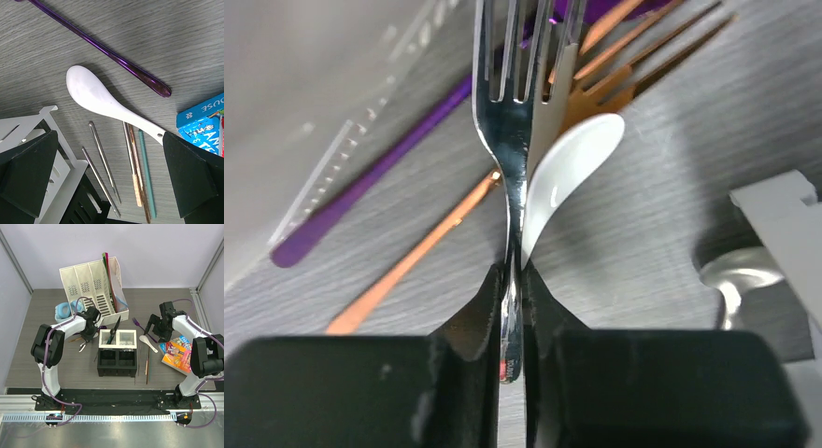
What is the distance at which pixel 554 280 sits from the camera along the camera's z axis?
5.92 inches

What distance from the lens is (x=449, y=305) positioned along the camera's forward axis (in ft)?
0.550

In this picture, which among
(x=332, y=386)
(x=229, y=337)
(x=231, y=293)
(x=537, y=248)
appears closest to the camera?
(x=332, y=386)

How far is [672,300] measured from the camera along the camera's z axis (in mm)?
149

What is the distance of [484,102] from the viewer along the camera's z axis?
0.101 meters

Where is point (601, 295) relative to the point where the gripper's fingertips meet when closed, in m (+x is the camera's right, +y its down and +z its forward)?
(0.035, 0.011, 0.003)

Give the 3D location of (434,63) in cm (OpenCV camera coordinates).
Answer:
(-2.6, -4.7, 10.6)

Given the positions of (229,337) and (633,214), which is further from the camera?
(229,337)

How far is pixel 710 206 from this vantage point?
122 mm

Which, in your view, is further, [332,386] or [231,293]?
[231,293]

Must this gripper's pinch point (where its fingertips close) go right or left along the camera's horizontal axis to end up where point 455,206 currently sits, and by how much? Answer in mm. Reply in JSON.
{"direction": "left", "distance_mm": 21}

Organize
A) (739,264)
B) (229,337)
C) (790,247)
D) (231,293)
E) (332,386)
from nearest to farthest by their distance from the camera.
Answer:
(332,386)
(790,247)
(739,264)
(231,293)
(229,337)

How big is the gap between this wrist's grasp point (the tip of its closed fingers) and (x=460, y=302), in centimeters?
3.5

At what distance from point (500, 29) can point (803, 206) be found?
95 mm

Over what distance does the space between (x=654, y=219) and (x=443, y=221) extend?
77 millimetres

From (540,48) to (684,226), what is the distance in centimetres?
7.7

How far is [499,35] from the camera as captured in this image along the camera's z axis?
0.317 feet

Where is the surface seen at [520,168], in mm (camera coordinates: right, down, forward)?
(-1, -18, 112)

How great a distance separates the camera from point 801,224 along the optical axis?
9.4 centimetres

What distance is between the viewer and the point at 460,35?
0.101 meters

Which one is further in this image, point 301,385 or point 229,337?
point 229,337

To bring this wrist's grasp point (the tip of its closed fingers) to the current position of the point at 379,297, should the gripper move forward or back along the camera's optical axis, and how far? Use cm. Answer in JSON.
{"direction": "forward", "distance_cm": 2.0}

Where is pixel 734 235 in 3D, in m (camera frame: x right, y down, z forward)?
(0.074, 0.003, 0.127)

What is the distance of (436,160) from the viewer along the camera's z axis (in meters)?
0.124

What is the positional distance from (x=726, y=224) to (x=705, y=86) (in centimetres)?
4.9

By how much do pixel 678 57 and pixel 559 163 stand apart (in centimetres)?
4.3

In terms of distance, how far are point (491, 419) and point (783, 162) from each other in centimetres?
11.0
